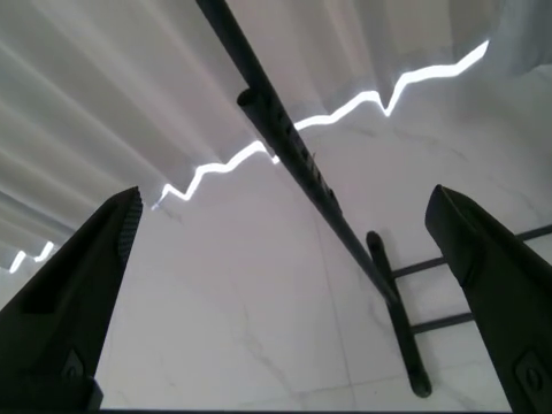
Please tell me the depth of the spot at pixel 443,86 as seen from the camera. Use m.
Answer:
1.234 meters.
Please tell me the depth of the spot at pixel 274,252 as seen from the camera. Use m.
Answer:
1.183 meters.
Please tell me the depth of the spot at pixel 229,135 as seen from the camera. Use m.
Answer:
1.363 meters.
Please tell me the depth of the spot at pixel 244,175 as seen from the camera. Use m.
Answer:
1.421 meters.
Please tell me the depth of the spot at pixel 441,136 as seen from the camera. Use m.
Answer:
1.143 meters.
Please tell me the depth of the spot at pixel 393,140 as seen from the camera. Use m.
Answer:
1.210 meters.
